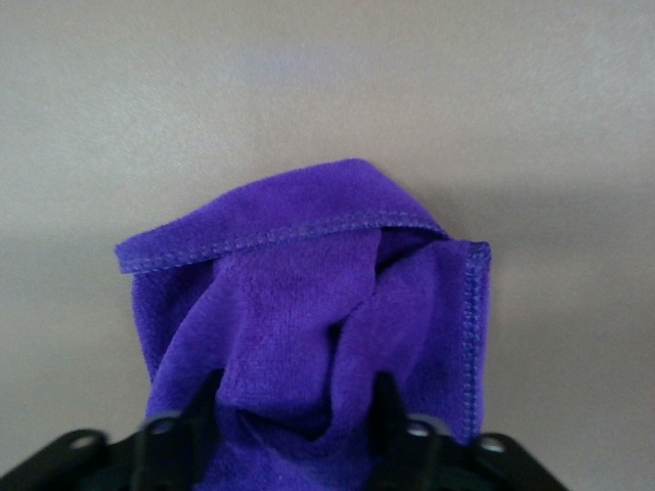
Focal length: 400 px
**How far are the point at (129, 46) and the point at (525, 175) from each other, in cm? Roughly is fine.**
16

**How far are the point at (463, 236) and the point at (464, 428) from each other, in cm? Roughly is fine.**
8

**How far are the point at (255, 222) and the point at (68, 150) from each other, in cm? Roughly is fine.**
9

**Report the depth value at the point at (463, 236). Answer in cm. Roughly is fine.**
16

